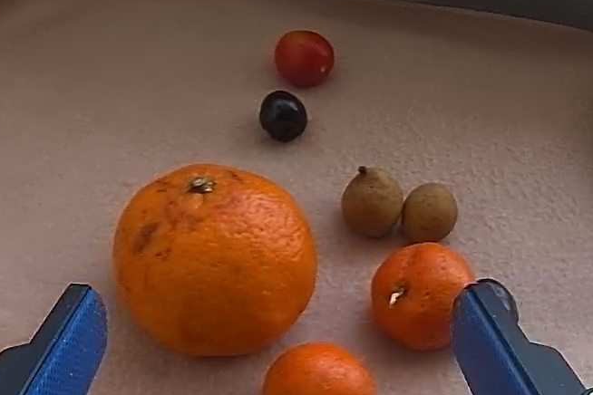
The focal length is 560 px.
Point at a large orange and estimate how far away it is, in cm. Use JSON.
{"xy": [211, 246], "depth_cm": 17.0}
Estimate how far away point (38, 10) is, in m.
0.334
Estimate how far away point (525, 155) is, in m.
0.285
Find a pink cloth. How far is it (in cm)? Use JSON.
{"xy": [91, 75], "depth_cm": 29.9}
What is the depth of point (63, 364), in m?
0.088
